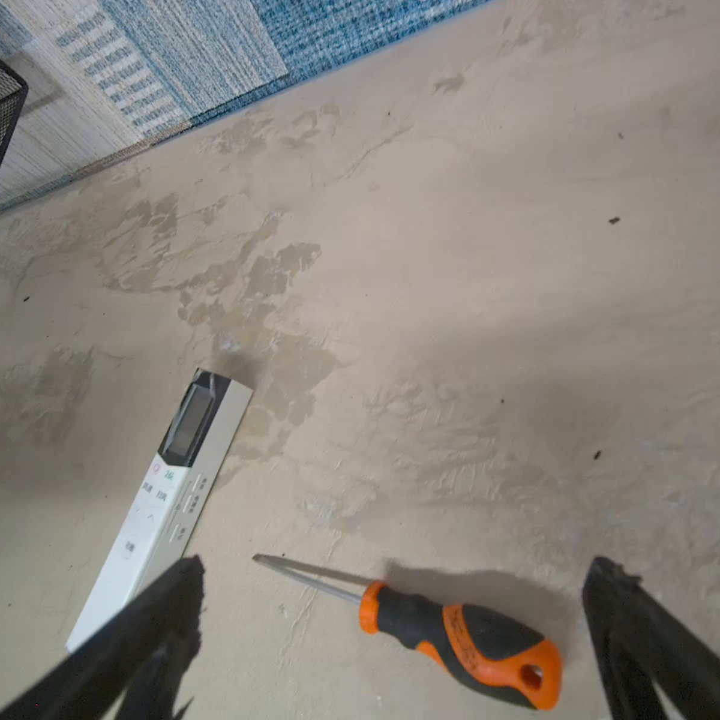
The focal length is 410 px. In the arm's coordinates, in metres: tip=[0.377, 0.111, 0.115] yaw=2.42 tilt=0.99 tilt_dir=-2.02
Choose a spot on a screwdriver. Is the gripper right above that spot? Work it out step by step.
Screwdriver: at (489, 651)
Spot straight below the gripper: (474, 580)
Error right in the picture ≈ 0.008 m
Error up in the picture ≈ -0.021 m
Picture right, in the arm's axes = (cos(yaw), sin(yaw)) = (cos(2.42), sin(2.42)) = (-0.751, 0.661)
Picture up, in the arm's axes = (-sin(yaw), cos(yaw)) = (-0.661, -0.751)
Move = error right · picture right + error up · picture up = 0.008 · (-0.751, 0.661) + (-0.021) · (-0.661, -0.751) = (0.008, 0.021) m
Goal = tip + move = (0.377, 0.111) + (0.008, 0.021) = (0.385, 0.132) m
Distance to move = √(0.008² + 0.021²) = 0.022 m
Lined up (within 0.02 m)? 0.022 ≥ 0.02, so no
